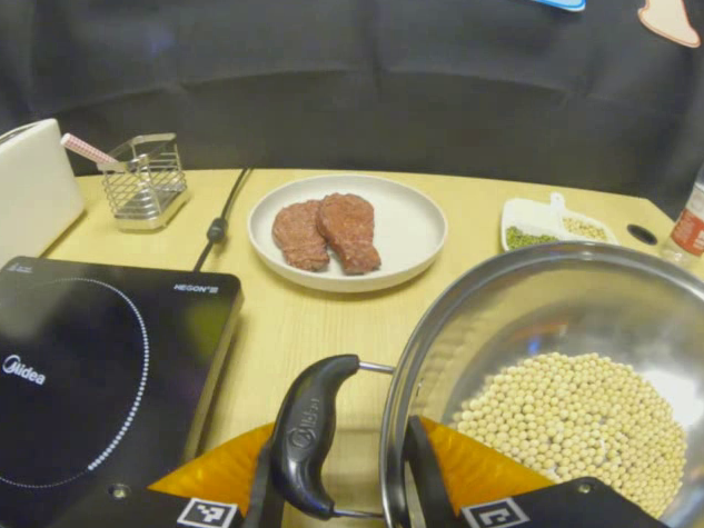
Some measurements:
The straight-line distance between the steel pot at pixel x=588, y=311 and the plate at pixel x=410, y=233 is 230 millimeters.
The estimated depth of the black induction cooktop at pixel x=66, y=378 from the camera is 164 millimeters.
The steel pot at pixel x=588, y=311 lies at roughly 204 millimeters from the camera.
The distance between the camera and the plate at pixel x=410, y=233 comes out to 399 millimeters.
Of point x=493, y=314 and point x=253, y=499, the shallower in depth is point x=253, y=499.
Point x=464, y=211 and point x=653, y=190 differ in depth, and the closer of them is point x=464, y=211.
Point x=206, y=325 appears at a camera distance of 220 millimeters.
